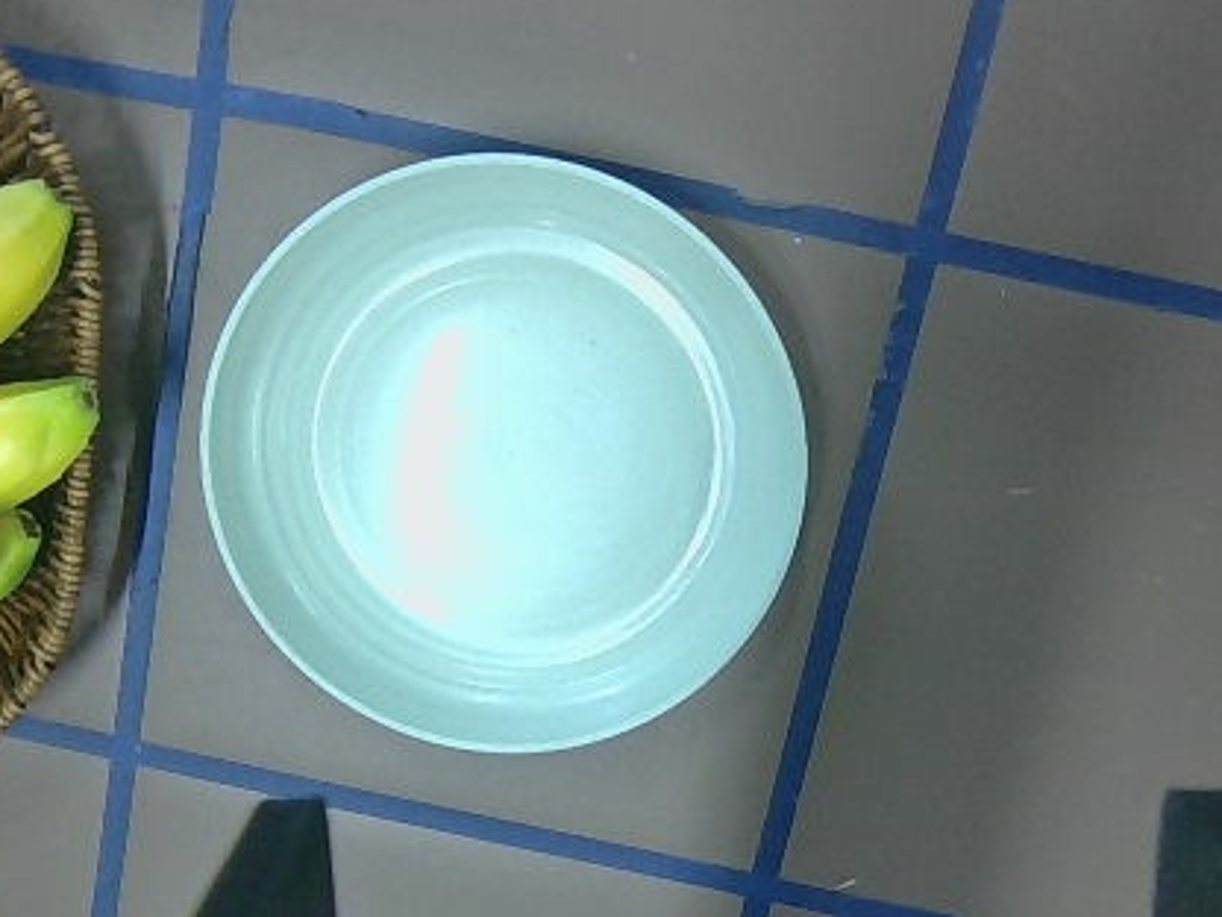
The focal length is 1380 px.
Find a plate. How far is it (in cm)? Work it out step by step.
Pixel: (506, 451)
Endpoints: (287, 238), (717, 668)
Apparent span = √((717 - 287)² + (668 - 238)²) = 608 px
Physical span ≈ 19.6 cm
Depth = focal length × physical span / apparent span = 1380 × 19.6 / 608 = 44.5 cm
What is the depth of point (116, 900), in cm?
51.6
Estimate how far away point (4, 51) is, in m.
0.448
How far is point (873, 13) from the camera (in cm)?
43.0
